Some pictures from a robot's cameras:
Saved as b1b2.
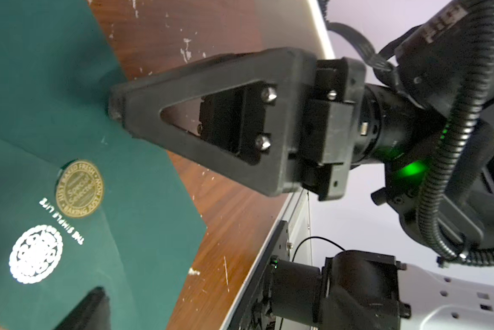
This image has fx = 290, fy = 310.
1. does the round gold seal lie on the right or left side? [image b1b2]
Left
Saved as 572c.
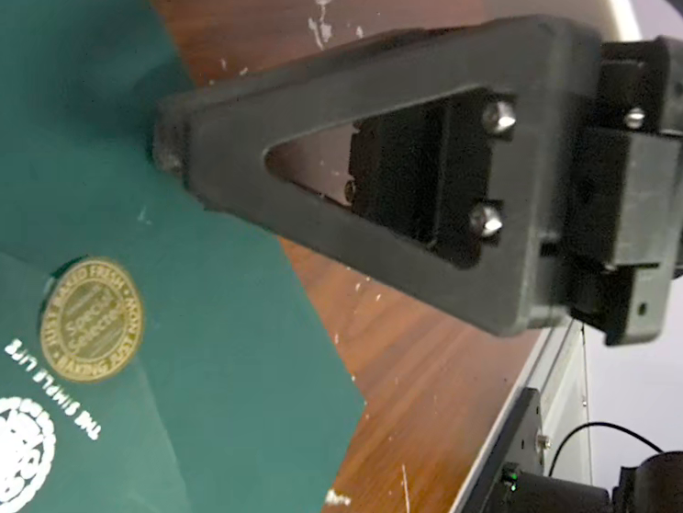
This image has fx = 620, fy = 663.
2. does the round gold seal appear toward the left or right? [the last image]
Left
